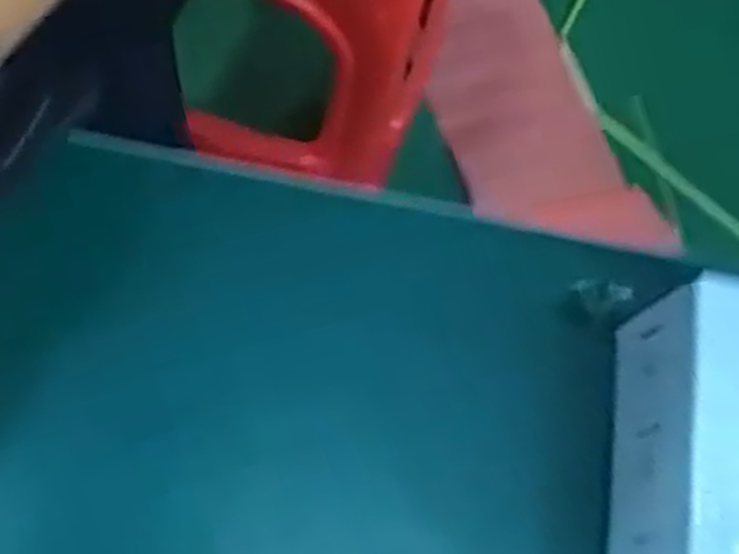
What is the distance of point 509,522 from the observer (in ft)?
1.433

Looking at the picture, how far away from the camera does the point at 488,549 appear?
0.433 m

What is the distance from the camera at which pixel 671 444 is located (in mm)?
387

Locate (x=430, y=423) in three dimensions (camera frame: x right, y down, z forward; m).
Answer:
(0.024, 0.061, 0.450)

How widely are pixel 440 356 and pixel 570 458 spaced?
2.53 inches

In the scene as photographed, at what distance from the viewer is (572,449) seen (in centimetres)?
44.2

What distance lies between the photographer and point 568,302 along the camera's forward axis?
460 millimetres

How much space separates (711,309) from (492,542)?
0.126 m

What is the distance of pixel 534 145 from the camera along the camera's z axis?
1260mm

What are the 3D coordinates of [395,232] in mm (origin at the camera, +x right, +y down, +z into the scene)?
(10, -21, 465)

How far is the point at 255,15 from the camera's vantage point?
4.100ft

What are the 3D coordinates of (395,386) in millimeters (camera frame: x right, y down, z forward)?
(9, 46, 454)

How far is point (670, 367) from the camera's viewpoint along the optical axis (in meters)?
0.395

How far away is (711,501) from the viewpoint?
36.8 cm
